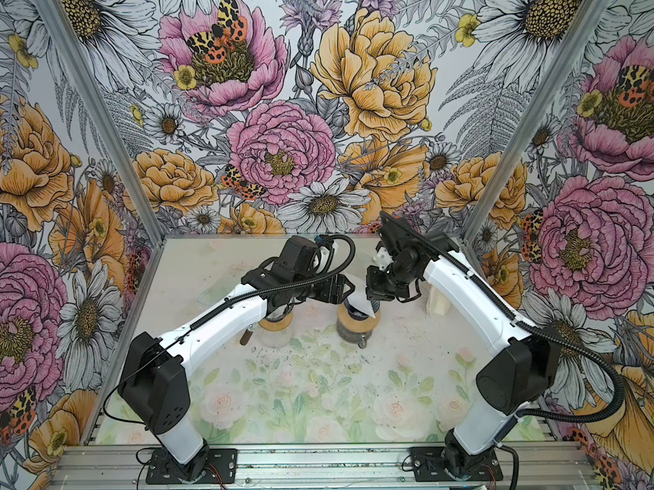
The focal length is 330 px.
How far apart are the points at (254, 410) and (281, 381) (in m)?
0.101
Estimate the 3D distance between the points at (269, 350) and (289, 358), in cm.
6.1
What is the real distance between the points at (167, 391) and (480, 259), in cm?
117.1
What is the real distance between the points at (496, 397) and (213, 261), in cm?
93.3
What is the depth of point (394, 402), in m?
0.853
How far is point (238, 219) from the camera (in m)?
1.227
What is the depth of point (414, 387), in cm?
88.2
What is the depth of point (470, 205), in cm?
117.8
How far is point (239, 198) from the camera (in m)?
1.147
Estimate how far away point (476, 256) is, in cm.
124.3
